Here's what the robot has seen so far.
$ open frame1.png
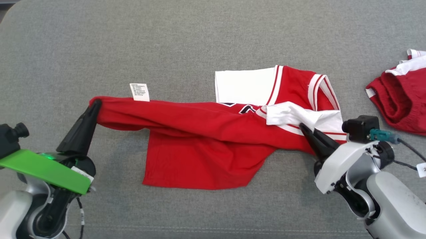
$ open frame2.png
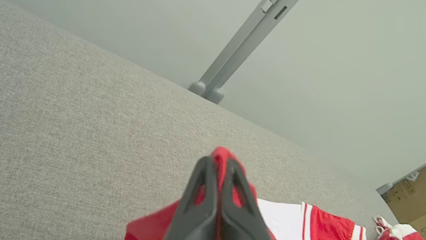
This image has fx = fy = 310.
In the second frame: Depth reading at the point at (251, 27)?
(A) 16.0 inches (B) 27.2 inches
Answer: B
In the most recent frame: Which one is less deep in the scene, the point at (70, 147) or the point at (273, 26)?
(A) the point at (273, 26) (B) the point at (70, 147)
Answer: B
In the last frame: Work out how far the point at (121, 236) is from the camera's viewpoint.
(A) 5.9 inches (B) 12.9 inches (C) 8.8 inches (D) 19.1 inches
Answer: C
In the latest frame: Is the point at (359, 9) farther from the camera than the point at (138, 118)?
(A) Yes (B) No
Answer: A
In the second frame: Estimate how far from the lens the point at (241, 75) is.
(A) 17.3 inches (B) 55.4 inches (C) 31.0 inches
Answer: C
